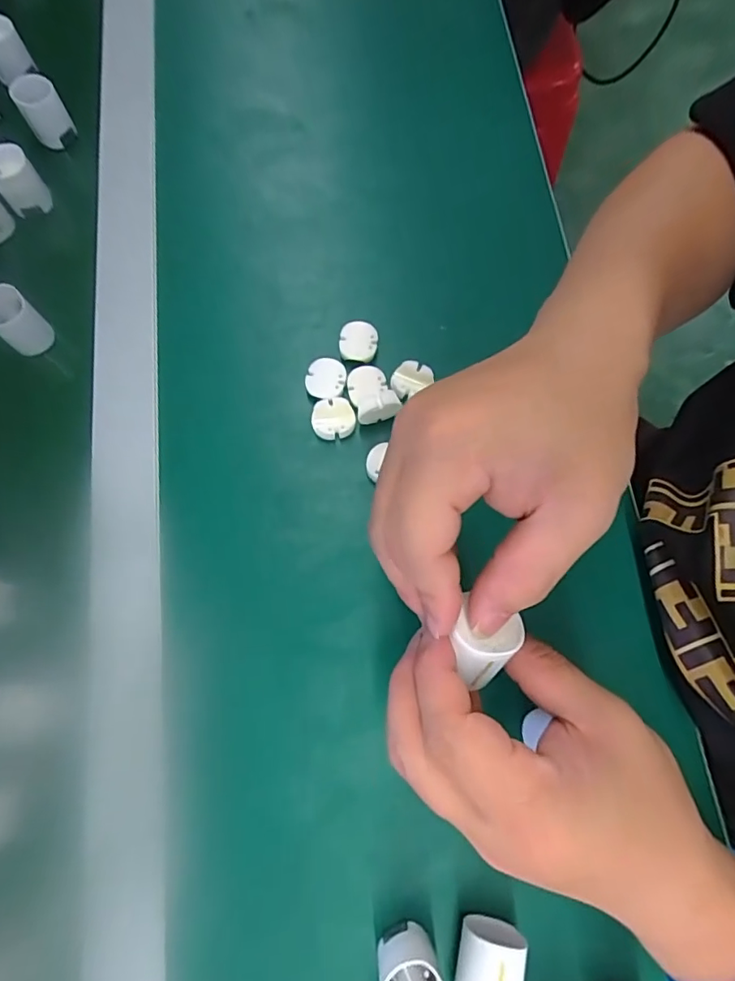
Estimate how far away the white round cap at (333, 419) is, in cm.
33.6
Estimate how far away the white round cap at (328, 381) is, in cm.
34.2
